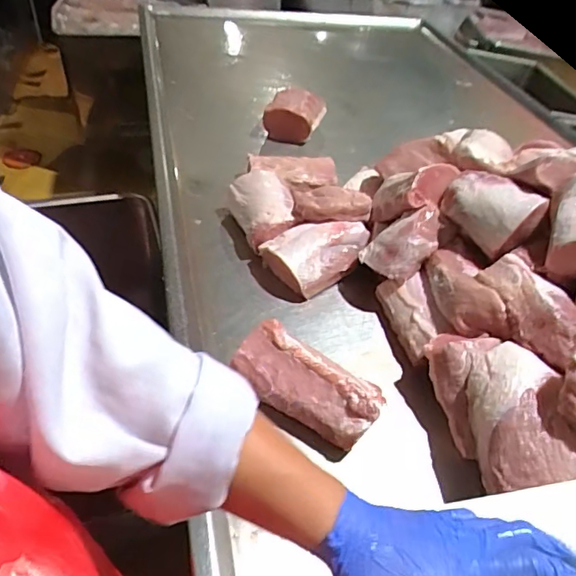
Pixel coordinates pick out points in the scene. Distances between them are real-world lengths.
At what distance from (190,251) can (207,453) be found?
0.674 m

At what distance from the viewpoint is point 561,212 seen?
696 millimetres

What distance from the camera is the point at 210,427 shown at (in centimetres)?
32.1

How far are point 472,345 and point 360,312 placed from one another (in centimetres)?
20.6

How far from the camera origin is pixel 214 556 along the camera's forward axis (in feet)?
1.719

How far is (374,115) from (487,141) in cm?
48.9

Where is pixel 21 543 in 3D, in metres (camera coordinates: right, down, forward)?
(-0.120, 0.115, 0.232)

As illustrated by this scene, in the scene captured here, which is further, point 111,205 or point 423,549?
point 111,205

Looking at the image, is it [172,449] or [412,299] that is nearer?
[172,449]

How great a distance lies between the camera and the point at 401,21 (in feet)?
6.741

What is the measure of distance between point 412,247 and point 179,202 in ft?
1.702

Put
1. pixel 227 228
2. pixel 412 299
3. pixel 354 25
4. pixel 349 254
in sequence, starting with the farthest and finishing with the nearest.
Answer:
pixel 354 25
pixel 227 228
pixel 349 254
pixel 412 299

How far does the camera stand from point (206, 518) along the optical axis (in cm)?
55.4

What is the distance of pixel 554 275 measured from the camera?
691 mm

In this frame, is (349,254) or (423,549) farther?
(349,254)

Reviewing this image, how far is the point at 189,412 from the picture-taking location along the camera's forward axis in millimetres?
325

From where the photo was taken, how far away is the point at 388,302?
831 millimetres

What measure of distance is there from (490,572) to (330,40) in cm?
203.9

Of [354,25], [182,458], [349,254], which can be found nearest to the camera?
[182,458]

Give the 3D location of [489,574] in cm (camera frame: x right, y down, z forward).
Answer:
(12.3, 17.6, 31.6)

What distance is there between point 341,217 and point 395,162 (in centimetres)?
17.8

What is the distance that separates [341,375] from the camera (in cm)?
65.2

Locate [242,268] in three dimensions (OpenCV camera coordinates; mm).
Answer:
(-82, -35, 915)
